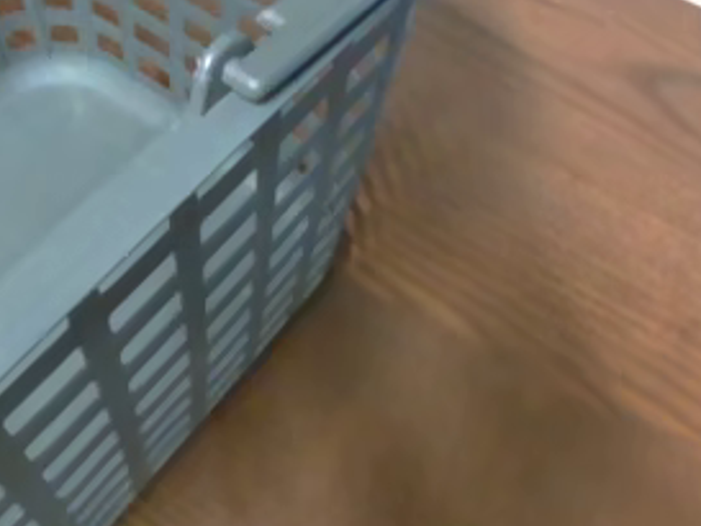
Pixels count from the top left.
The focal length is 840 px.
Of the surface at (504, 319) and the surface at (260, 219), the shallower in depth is the surface at (260, 219).
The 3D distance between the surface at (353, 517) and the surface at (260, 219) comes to 19.7 cm.
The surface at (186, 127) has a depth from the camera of 18.8 cm.
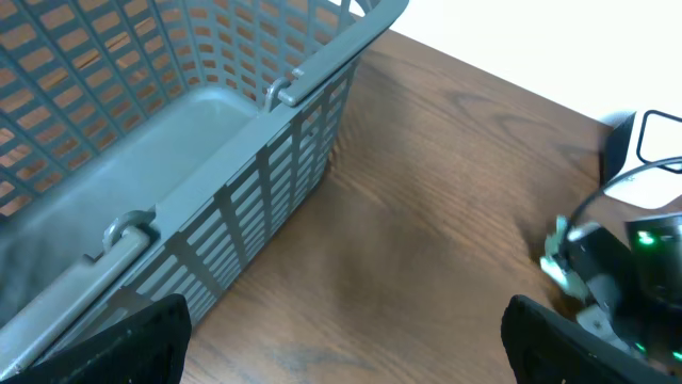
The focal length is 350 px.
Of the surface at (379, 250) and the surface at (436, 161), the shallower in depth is the surface at (379, 250).
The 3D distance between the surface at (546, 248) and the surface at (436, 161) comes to 18.6 cm.
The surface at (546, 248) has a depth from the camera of 45.0 cm.
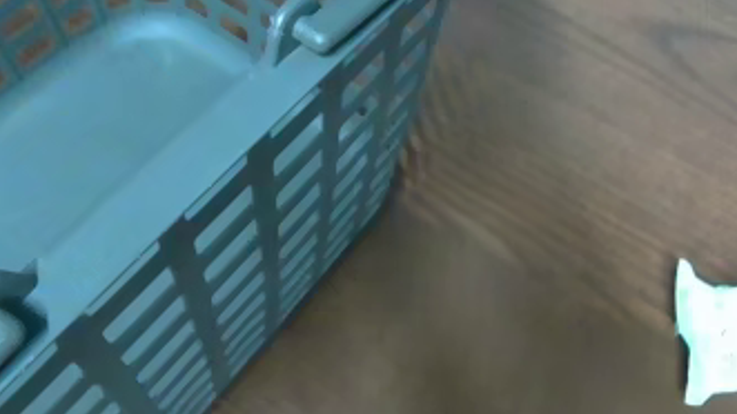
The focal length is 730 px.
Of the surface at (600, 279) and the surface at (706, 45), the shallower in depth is the surface at (600, 279).
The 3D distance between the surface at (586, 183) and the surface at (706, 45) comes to 18.2 cm.
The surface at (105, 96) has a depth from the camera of 49.5 cm.
